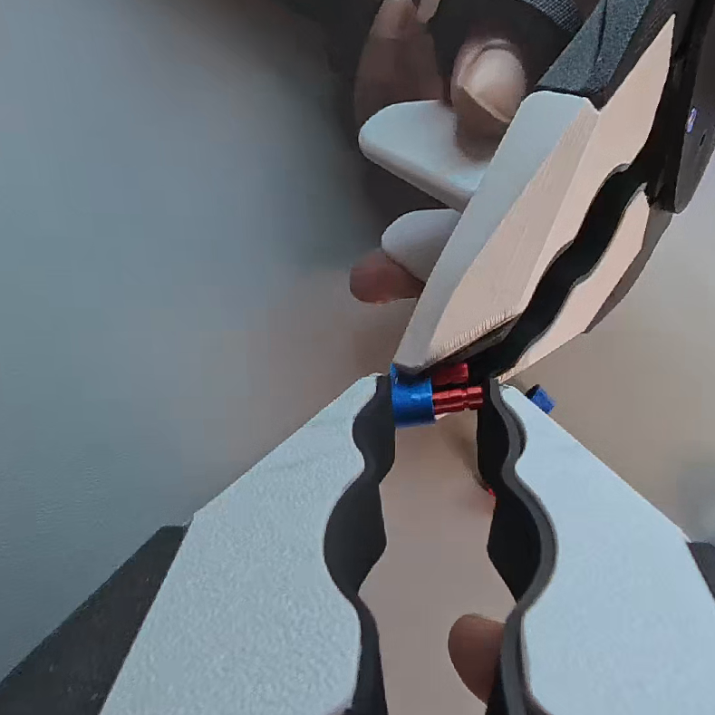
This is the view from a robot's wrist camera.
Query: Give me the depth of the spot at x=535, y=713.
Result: About 6.5 cm from the camera.
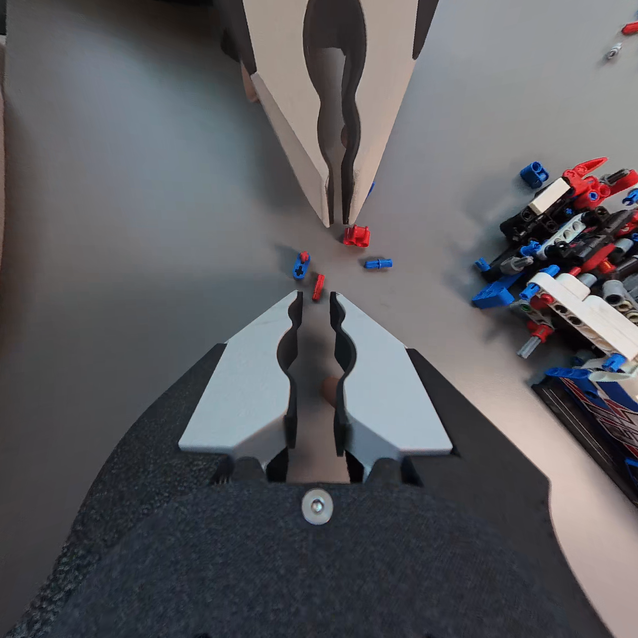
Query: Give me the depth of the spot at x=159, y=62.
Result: About 16.0 cm from the camera.
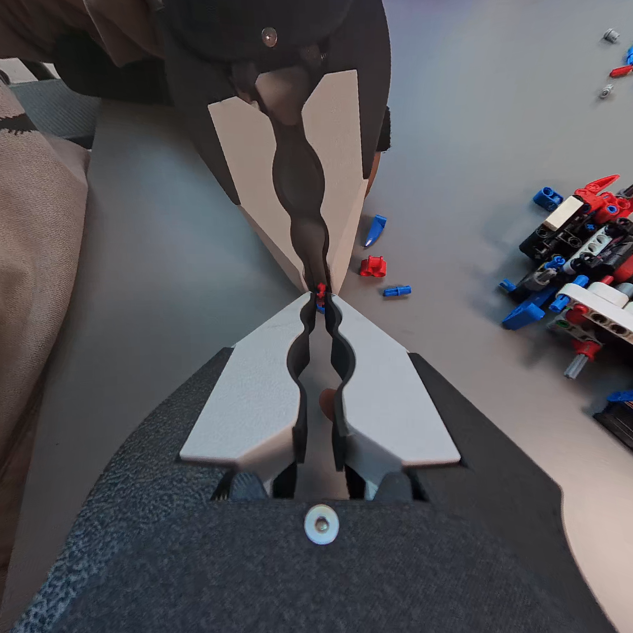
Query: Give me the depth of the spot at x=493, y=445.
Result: About 6.5 cm from the camera.
